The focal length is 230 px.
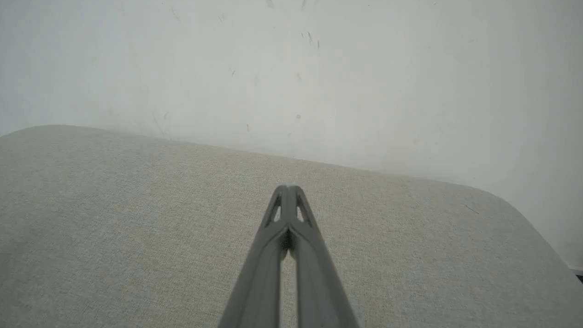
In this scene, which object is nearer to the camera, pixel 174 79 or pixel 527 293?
pixel 527 293

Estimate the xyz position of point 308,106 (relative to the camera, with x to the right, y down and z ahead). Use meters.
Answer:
(0.037, -0.128, 0.510)

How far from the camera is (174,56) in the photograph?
501mm

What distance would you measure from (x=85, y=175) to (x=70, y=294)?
0.681 ft

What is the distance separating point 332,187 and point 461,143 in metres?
0.340

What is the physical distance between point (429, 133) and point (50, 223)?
64.9 cm

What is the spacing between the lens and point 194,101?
1.831 ft

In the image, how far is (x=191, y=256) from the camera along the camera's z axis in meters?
0.237

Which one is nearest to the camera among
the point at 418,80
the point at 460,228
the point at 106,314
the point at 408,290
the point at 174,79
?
the point at 106,314

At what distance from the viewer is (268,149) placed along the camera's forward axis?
23.41 inches

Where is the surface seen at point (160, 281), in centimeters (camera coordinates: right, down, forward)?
(-12.6, 11.3, 21.4)

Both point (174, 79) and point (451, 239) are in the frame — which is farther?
point (174, 79)

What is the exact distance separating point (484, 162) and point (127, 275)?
674 millimetres

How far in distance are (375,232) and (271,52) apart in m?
0.387

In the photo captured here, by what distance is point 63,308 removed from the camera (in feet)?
0.614

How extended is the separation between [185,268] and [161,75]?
0.488m

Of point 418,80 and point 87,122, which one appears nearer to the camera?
point 418,80

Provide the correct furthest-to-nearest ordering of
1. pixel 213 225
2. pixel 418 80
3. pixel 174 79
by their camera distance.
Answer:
1. pixel 174 79
2. pixel 418 80
3. pixel 213 225

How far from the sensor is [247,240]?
0.260 meters

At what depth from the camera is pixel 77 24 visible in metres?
0.497

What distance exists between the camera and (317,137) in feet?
1.802

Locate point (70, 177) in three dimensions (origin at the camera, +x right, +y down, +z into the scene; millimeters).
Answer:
(-335, 21, 328)

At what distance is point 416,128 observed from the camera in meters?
0.493
